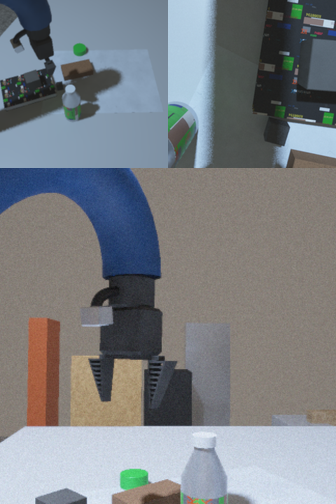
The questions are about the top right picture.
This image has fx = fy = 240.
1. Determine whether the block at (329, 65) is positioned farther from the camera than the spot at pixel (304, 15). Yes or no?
No
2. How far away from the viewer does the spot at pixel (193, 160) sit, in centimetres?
The camera is 31.8 centimetres from the spot at pixel (193, 160).
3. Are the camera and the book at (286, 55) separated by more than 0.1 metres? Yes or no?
Yes
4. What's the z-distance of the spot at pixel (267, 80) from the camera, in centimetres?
Somewhere near 28.1 centimetres.
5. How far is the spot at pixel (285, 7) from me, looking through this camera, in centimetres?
I'd estimate 27.0 centimetres.
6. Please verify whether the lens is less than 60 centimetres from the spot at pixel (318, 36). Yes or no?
Yes
